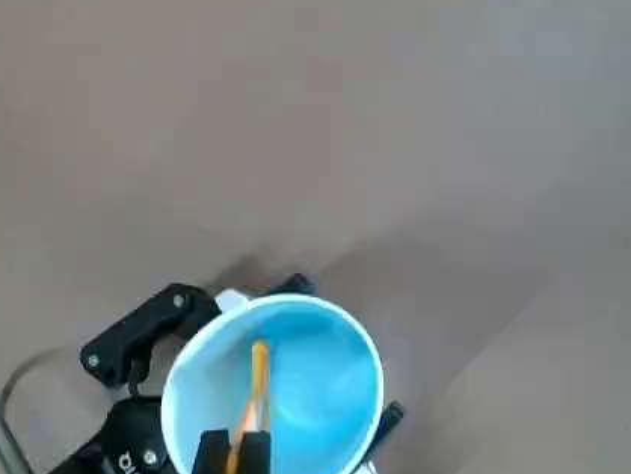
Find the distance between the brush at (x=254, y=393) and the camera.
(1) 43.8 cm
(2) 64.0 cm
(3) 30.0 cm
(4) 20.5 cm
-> (4)
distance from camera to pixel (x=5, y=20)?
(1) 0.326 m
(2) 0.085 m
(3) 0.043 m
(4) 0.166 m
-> (1)
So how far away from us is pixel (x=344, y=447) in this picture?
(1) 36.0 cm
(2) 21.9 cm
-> (2)
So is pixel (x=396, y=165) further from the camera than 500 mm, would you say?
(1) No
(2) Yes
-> (1)
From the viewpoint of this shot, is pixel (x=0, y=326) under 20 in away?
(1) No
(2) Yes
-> (2)
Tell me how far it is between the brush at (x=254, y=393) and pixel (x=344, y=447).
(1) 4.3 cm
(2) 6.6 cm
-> (1)
